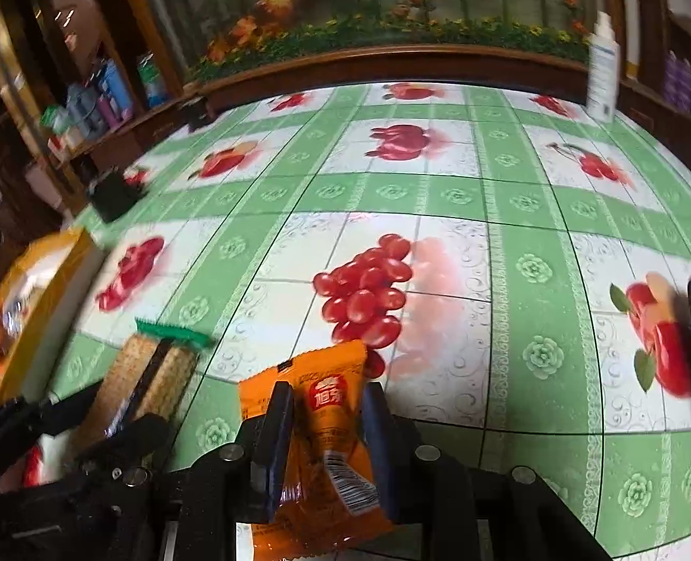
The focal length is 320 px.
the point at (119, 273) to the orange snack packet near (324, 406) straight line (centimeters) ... 24.2
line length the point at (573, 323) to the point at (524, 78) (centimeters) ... 113.1
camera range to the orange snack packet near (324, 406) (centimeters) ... 11.5
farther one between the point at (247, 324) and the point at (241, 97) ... point at (241, 97)
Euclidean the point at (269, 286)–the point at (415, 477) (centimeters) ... 14.6
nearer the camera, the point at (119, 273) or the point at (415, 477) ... point at (415, 477)
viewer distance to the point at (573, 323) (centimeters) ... 14.0
